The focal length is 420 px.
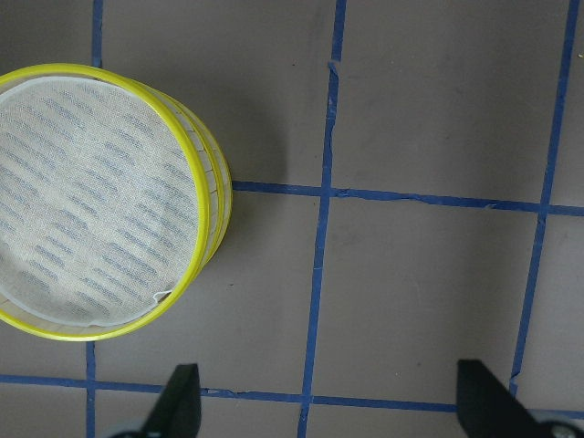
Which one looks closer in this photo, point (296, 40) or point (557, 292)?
point (296, 40)

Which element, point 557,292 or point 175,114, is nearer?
point 175,114

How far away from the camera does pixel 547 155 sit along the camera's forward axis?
44.7 cm

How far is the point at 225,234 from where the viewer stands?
0.457 metres

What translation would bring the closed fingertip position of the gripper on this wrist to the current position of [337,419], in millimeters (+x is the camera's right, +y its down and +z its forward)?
(38, 174, 330)

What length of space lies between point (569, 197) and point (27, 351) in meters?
0.621

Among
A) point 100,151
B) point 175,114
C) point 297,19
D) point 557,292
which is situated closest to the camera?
point 175,114

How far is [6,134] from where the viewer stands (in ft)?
1.150

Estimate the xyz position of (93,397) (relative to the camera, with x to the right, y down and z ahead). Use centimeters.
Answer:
(-23.0, 20.4, 48.5)

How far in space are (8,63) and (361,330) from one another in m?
0.467

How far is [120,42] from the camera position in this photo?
42.8 centimetres

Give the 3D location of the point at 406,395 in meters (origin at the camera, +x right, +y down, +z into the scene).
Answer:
(0.129, 0.203, 0.486)

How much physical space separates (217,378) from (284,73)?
342mm

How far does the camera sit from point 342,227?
45.7 centimetres

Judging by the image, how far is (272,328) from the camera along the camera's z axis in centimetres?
47.3

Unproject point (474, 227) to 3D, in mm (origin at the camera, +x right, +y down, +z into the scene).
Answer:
(195, 9, 458)

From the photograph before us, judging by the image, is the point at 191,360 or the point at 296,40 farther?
the point at 191,360

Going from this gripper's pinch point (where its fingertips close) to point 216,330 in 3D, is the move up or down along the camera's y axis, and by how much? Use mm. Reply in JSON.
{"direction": "down", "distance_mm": 67}

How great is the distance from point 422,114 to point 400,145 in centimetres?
3.9

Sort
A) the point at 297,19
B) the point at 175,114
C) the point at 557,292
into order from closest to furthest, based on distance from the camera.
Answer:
the point at 175,114
the point at 297,19
the point at 557,292

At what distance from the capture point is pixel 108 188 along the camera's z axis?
36.2 cm

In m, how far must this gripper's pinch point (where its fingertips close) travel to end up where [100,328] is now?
0.275

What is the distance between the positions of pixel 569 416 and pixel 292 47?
0.522 meters

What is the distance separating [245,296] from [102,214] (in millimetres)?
175

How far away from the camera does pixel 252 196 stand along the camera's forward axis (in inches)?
17.76

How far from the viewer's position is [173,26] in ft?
1.398

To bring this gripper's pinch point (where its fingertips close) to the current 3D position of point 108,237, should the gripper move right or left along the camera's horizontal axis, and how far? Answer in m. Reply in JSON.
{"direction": "left", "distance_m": 0.173}
